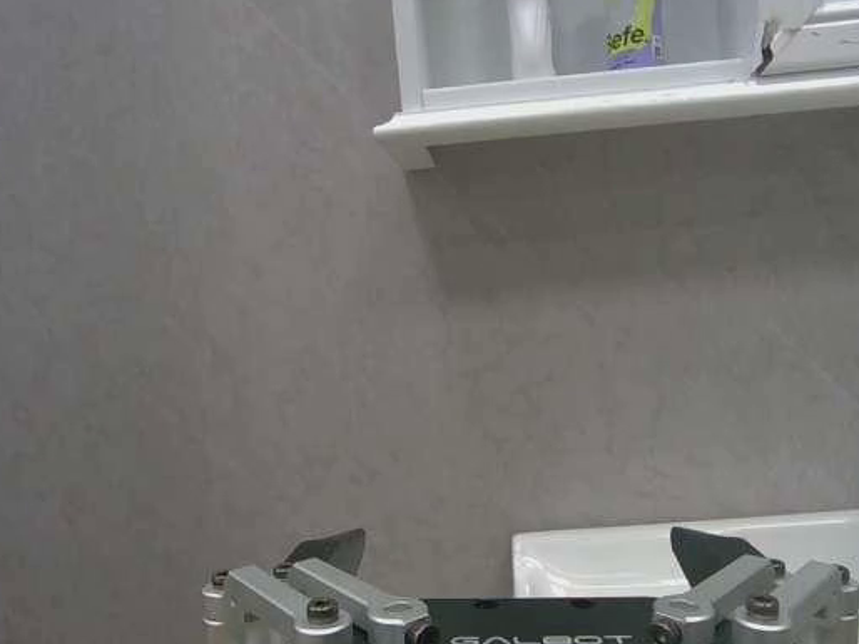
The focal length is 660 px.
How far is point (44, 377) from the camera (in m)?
0.684
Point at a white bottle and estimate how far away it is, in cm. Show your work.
Location: (525, 67)
Edges: (510, 29), (550, 26)
Size in the image = √((550 - 510)² + (29 - 26)²) = 40 px
Physical size ≈ 3.3 cm
Depth = focal length × physical size / size in the image = 660 × 3.3 / 40 = 54.5 cm
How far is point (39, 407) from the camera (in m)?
0.690
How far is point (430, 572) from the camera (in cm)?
69.1
